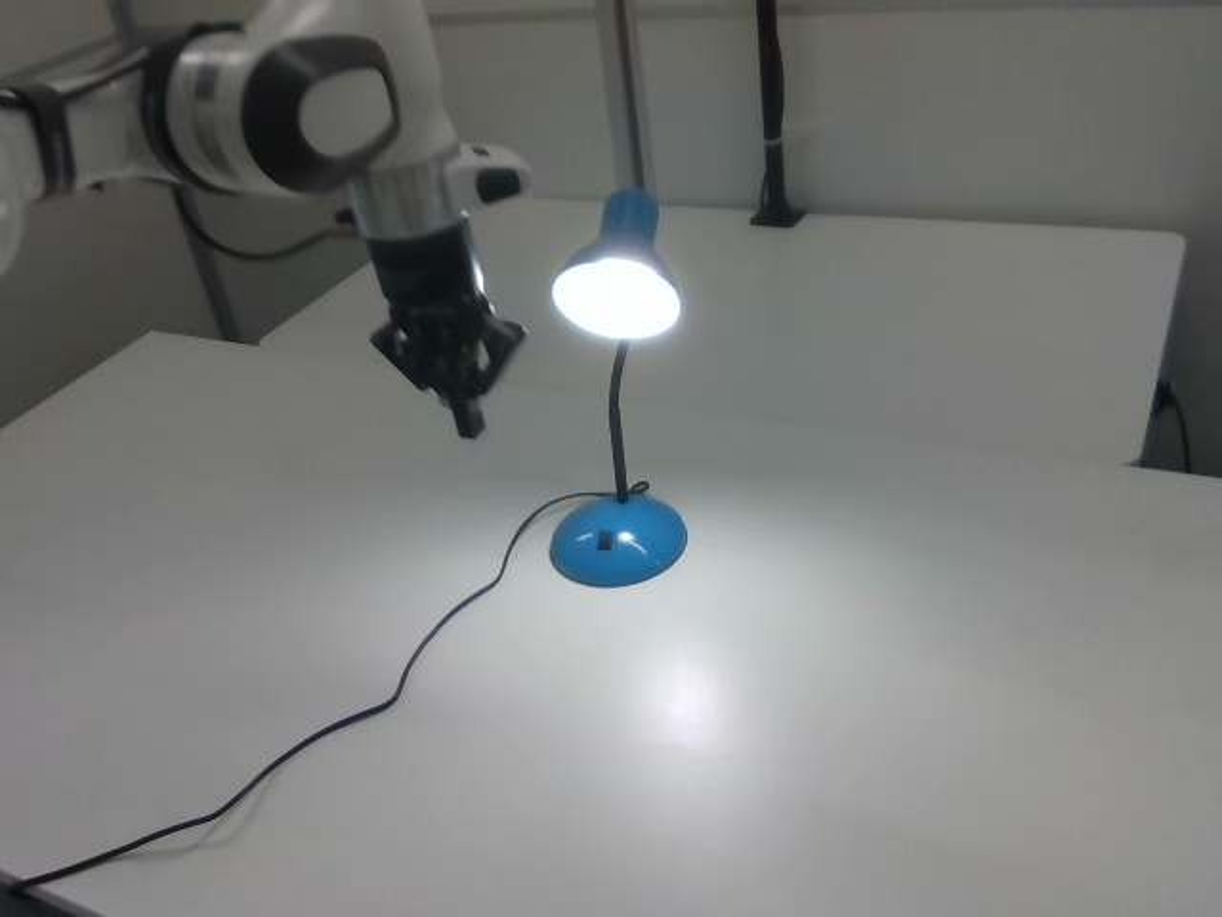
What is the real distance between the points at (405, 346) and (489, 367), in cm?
8.2
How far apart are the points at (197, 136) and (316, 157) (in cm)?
7.5
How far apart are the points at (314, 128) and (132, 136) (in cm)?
13.2
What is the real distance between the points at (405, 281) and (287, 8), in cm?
19.6
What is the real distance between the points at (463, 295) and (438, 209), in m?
0.069
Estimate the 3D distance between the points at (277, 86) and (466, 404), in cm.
29.9
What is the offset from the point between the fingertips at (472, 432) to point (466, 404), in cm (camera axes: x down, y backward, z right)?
-2.2, 2.4, -0.2
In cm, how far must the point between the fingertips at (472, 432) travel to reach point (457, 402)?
3.6
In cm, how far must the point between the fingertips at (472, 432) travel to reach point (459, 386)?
5.2
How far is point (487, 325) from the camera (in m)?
0.855
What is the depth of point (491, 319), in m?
0.856
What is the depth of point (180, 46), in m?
0.727
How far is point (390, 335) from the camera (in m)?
0.899
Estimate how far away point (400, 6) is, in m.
0.737
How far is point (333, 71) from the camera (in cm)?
68.8
